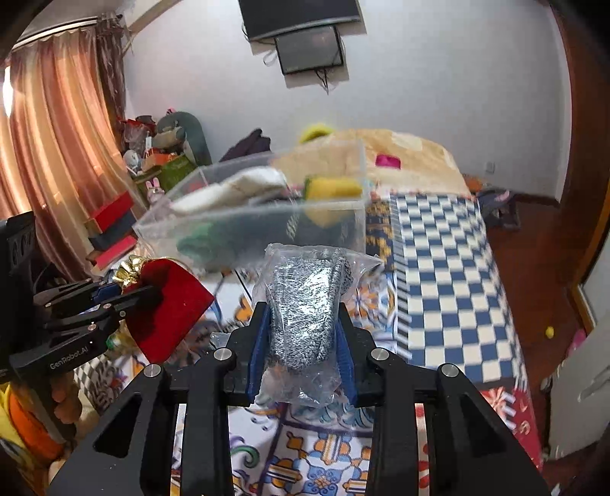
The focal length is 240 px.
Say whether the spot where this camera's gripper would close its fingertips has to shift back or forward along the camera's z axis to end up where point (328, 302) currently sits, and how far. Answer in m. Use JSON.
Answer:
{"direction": "back", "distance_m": 0.024}

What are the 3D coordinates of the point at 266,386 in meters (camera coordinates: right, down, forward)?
(-0.015, 0.064, 0.100)

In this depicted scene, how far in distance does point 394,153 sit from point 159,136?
175.1cm

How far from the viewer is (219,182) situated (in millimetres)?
346

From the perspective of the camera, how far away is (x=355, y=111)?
130.5 centimetres

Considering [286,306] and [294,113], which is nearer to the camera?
[286,306]

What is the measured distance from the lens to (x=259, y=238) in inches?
7.98

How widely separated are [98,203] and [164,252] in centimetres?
176.5

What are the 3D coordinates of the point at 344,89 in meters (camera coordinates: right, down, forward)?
(0.292, -1.041, 1.217)

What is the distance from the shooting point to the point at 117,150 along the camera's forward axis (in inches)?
53.98

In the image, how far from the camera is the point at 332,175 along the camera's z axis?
0.31 metres

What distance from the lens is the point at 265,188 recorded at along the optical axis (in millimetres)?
232

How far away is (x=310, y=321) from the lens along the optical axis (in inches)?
4.05

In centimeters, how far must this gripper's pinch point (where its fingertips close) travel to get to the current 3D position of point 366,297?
7.8

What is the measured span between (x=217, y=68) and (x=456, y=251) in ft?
6.07

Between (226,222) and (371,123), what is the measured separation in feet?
4.92

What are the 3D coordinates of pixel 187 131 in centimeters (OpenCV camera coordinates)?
(-83.9, -92.5, 148.2)

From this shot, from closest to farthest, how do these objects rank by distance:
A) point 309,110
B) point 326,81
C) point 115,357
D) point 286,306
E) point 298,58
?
point 286,306 → point 115,357 → point 298,58 → point 326,81 → point 309,110

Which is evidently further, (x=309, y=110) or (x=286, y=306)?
(x=309, y=110)

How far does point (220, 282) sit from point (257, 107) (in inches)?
62.90

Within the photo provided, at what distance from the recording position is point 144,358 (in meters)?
0.18

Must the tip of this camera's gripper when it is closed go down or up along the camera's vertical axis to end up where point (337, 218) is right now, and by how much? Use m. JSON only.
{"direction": "up", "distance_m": 0.062}

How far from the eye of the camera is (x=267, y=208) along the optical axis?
178 millimetres

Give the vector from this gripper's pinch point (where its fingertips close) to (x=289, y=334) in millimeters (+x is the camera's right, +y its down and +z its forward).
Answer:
(-5, 1, -25)

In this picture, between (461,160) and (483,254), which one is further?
(461,160)

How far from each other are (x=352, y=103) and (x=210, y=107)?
1043 millimetres

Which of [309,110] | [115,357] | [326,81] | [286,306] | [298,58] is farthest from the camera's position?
[309,110]
